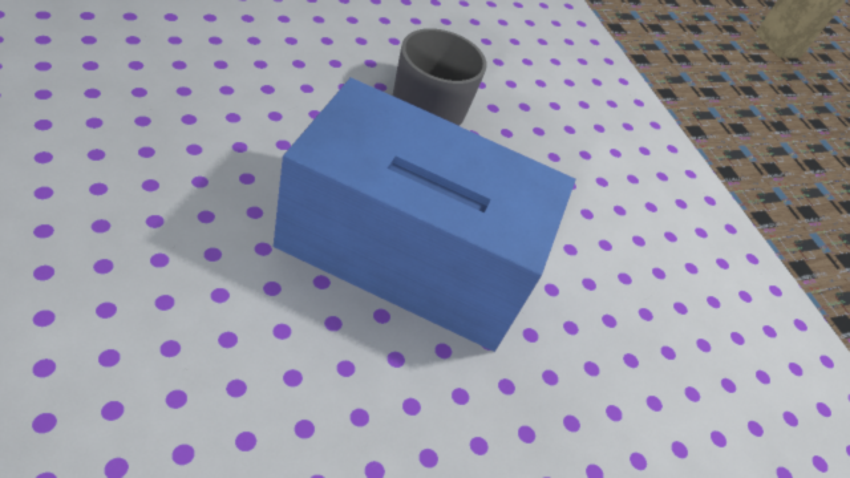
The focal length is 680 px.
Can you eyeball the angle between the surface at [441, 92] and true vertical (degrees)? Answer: 2
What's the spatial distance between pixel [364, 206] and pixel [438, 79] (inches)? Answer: 5.4
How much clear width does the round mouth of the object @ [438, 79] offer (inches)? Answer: 2.0
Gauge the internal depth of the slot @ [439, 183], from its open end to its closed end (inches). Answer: 0.2
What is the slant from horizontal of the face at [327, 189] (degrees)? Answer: 90
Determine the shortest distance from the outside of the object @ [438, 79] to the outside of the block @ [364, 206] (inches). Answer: 2.4
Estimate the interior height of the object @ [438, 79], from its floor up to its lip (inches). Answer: 1.5
